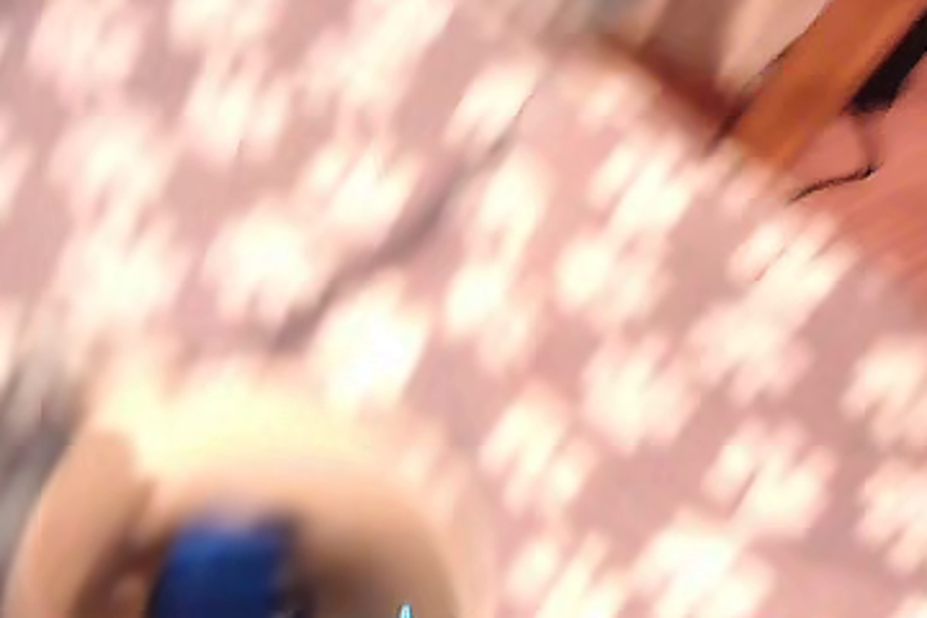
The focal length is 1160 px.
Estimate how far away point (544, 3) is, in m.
0.538
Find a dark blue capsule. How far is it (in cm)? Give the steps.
Position in the image: (233, 606)
Edges: (148, 610), (307, 610)
Apparent size = 307 - 148 = 159 px
True size ≈ 3.4 cm
Depth = focal length × true size / apparent size = 1160 × 3.4 / 159 = 24.8 cm
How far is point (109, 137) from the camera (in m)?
0.337
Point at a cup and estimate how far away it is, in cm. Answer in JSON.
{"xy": [63, 536], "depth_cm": 20.7}
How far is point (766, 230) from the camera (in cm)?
37.5
